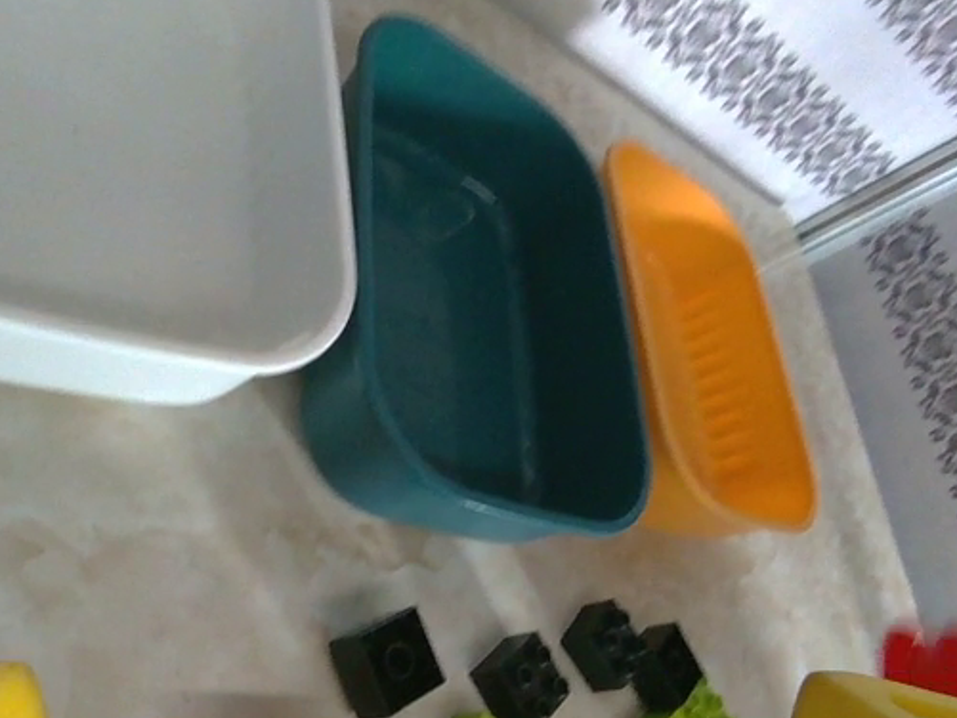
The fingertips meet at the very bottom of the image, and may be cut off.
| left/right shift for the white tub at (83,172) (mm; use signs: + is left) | 129 |
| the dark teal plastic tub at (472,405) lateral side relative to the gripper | right |
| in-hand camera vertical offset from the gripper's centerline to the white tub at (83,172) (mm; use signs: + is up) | 36 |
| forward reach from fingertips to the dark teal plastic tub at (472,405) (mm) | 280 |
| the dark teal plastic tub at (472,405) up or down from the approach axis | down |
